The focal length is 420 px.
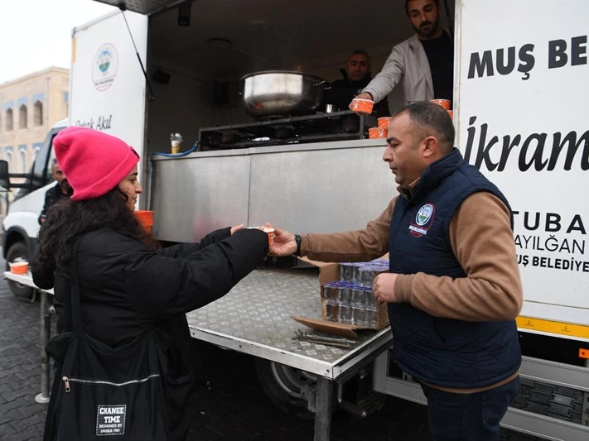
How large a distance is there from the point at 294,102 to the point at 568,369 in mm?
2646

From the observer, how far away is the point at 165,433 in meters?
1.46

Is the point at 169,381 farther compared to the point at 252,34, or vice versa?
the point at 252,34

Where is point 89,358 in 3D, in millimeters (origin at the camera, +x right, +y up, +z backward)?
(-707, -476, -1443)

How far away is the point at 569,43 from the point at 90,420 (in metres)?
2.69

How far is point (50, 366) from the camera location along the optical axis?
3935mm

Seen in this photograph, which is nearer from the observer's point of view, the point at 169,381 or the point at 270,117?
the point at 169,381

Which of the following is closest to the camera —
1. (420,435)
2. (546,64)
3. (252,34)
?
(546,64)

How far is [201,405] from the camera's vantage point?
11.9 ft

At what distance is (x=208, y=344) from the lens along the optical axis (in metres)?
4.69

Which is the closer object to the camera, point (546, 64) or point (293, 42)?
point (546, 64)

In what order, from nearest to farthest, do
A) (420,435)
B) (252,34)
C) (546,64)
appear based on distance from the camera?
(546,64)
(420,435)
(252,34)

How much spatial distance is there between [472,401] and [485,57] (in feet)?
5.96

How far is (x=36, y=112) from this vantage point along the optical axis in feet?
92.6

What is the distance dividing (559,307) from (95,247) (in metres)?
2.19

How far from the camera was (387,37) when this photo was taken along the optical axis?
5.38 meters

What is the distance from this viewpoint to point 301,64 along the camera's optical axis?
621cm

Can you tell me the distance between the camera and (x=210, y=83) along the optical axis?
266 inches

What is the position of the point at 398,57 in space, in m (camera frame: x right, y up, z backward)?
(0.86, 1.35, -3.48)

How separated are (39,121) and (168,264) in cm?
3228

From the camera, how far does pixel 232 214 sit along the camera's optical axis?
3.81m

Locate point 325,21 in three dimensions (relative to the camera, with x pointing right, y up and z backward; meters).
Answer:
(0.36, 2.34, -4.94)

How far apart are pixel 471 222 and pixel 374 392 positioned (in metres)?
1.75
